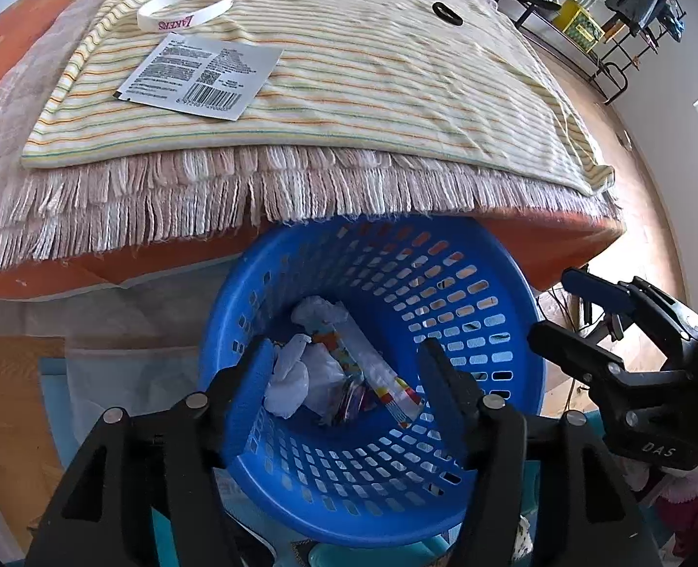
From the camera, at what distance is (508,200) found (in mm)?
168

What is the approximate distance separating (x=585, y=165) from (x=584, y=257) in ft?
0.501

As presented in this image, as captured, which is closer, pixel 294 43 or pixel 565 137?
pixel 294 43

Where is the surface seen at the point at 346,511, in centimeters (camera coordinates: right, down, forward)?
(-0.1, 16.2, 16.8)

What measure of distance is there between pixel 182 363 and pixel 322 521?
0.970ft

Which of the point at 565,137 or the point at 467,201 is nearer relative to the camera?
the point at 467,201

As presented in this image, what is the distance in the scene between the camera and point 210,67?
0.378 feet

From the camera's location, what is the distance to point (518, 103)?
8.06 inches

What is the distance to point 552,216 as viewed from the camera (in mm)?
189

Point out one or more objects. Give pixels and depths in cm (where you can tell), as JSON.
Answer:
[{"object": "blue plastic basket", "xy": [479, 270], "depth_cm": 24.4}, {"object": "white barcode packet", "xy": [200, 77], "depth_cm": 11.3}, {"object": "white wristband", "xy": [186, 7]}]

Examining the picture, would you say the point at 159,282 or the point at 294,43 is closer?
the point at 294,43

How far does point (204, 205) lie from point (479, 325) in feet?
0.840

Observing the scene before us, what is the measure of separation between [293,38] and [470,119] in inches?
4.99

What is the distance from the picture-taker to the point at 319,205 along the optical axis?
12.3 centimetres

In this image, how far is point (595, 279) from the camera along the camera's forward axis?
0.151 m

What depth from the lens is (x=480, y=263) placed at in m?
0.239

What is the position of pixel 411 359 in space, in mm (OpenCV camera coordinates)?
(83, 101, 385)

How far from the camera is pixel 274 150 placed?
0.121m
